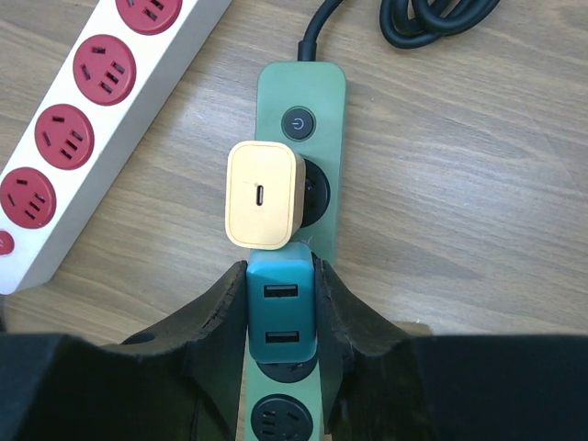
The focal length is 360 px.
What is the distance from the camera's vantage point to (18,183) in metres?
0.211

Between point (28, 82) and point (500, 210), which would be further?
point (28, 82)

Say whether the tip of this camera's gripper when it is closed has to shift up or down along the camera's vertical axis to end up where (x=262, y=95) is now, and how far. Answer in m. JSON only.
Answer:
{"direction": "up", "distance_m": 0.085}

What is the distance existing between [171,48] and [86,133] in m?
0.067

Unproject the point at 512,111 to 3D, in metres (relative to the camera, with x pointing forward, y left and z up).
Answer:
(0.195, -0.118, 0.061)

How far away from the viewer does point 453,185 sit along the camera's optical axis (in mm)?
205

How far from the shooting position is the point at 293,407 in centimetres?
20.6

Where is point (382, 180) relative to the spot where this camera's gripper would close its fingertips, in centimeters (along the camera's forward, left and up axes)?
(6.1, -5.5, 4.4)

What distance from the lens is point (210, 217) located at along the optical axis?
229 mm

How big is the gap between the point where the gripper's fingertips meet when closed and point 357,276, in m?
0.084

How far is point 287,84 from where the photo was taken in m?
0.182

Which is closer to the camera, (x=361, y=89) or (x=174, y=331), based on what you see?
(x=174, y=331)

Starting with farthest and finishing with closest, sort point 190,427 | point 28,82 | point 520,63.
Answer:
point 28,82 > point 520,63 > point 190,427

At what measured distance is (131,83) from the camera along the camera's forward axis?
19.3cm

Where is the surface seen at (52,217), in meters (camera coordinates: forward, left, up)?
(0.212, 0.144, 0.004)

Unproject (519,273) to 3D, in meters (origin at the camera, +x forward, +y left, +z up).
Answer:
(0.207, -0.129, -0.029)

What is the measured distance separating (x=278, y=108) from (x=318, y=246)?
7.4cm

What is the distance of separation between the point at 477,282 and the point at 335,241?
9.1cm

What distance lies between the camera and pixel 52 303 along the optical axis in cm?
25.5

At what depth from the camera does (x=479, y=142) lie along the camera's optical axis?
200mm

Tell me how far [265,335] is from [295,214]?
0.049 meters

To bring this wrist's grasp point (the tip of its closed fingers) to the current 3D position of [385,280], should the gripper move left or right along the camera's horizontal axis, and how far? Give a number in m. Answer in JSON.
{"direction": "right", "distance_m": 0.059}

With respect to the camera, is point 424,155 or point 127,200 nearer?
point 424,155

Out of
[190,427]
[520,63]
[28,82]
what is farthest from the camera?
[28,82]

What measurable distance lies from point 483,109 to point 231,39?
0.488 feet

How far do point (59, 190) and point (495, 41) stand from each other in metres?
0.257

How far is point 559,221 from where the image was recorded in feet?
0.655
